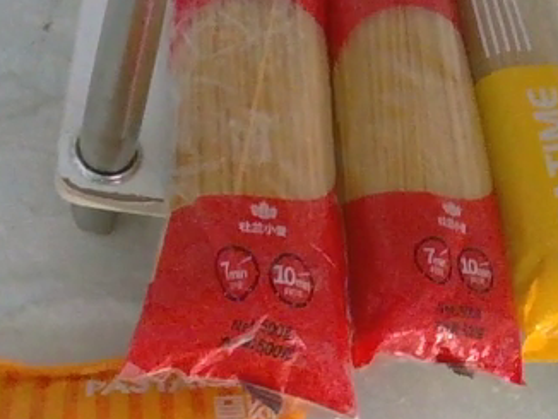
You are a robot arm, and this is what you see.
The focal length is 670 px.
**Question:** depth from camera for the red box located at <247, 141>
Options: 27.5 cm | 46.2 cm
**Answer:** 27.5 cm

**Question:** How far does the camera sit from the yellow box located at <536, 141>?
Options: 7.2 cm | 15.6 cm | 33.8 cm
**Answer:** 33.8 cm

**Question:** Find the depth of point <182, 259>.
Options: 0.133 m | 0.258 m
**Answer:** 0.258 m

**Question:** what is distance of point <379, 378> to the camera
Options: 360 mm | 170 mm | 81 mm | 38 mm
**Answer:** 360 mm

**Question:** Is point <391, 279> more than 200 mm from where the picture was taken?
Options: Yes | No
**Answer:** Yes

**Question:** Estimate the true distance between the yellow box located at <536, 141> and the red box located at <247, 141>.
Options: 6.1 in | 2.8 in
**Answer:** 6.1 in

